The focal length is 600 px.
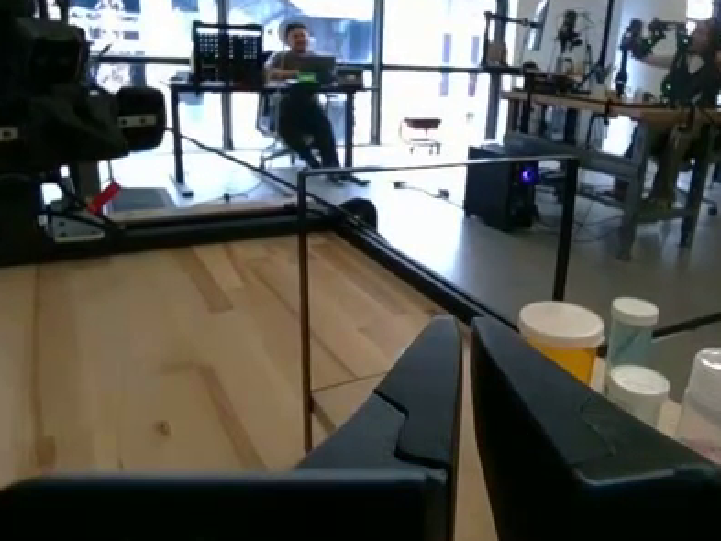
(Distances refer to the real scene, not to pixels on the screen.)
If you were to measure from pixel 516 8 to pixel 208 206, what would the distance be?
4.288 m

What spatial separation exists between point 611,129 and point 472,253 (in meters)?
1.337

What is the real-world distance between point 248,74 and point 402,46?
1.313 m

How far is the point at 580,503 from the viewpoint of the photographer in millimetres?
56

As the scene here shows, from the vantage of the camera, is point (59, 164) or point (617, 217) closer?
point (59, 164)

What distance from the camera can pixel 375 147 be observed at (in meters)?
4.743

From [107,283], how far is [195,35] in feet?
11.940

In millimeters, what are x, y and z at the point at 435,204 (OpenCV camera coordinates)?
(544, -473, 4251)

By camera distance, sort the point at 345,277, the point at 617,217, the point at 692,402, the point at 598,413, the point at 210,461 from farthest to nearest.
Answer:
1. the point at 617,217
2. the point at 345,277
3. the point at 210,461
4. the point at 692,402
5. the point at 598,413

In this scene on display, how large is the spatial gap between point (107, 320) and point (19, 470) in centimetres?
20.3

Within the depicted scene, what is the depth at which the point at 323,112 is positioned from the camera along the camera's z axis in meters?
4.392

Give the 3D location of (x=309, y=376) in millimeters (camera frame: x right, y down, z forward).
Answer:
(-36, 77, 446)

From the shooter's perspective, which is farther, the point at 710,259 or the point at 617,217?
the point at 617,217

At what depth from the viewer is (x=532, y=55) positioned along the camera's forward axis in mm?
4232

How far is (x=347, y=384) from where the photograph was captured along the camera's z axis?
1.467 ft

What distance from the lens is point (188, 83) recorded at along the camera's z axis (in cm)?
391.5

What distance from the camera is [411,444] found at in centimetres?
6.3

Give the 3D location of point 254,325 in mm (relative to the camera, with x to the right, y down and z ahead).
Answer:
(-95, 49, 557)

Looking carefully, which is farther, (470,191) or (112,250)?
(470,191)

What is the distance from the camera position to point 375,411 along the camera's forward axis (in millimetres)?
71

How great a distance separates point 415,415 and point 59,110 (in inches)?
21.44

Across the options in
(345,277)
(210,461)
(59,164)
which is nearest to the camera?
(210,461)

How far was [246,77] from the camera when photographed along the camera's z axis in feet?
13.087
